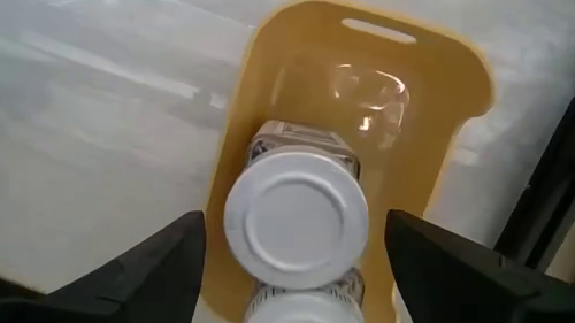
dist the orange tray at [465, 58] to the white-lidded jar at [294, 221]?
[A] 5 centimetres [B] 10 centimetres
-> [B] 10 centimetres
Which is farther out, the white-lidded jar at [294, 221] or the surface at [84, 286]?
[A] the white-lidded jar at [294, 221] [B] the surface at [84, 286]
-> [A] the white-lidded jar at [294, 221]
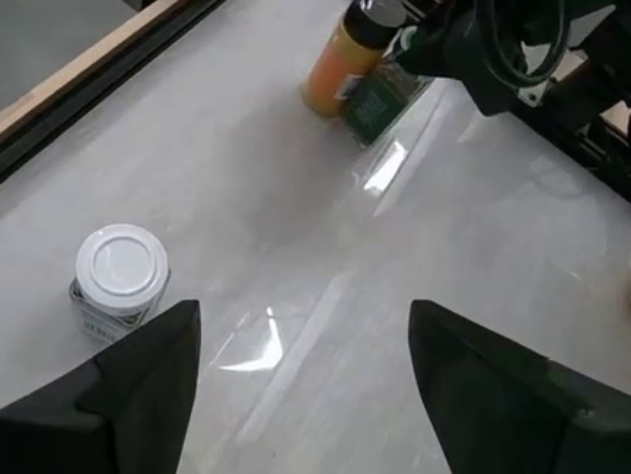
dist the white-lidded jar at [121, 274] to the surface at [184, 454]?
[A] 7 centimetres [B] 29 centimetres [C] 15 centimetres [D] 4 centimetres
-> [C] 15 centimetres
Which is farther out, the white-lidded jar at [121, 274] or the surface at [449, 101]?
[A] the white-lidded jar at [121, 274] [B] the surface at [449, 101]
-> [B] the surface at [449, 101]
